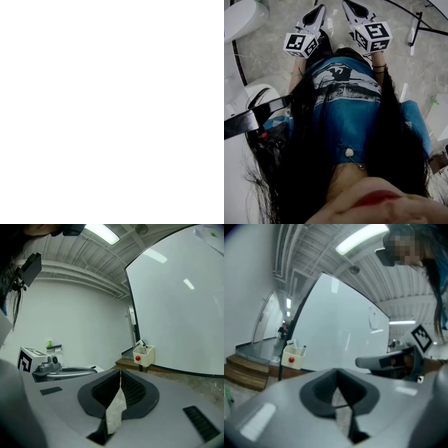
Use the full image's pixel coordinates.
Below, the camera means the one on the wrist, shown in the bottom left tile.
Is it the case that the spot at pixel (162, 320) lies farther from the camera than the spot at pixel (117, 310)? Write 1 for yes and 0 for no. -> 0
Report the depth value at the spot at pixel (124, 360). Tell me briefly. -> 2.10 m from the camera.
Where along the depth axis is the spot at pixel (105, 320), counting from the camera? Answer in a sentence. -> The depth is 2.02 m.
